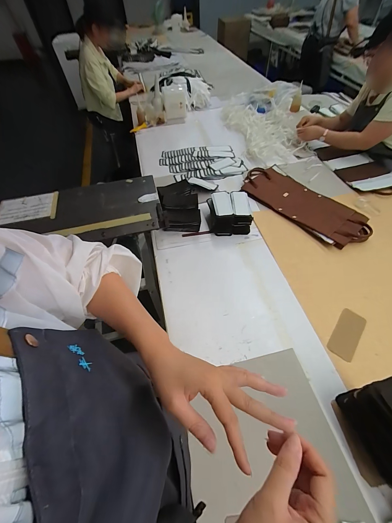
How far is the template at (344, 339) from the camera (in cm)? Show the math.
Endpoints: (357, 313), (337, 356)
Real size ≈ 14.6 cm
Apparent size = √((357 - 337)² + (356 - 313)²) = 47 px
Focal length ≈ 220 px
Distance = focal length · real size / apparent size = 220 · 14.6 / 47 = 68.3 cm
